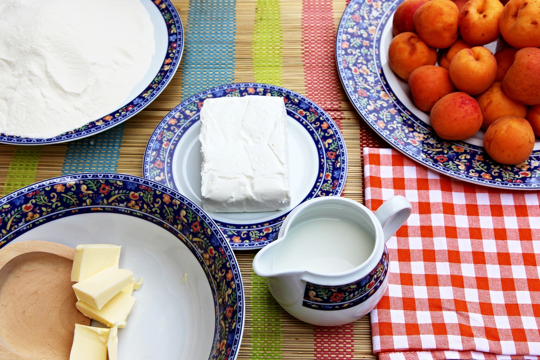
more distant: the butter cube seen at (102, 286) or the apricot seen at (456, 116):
The apricot
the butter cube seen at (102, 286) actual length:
5.4 cm
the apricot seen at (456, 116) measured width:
4.9 cm
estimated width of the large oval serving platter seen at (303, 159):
21.8 cm
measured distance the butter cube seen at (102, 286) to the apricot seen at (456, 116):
38.2 cm
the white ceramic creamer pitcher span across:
11.0 cm
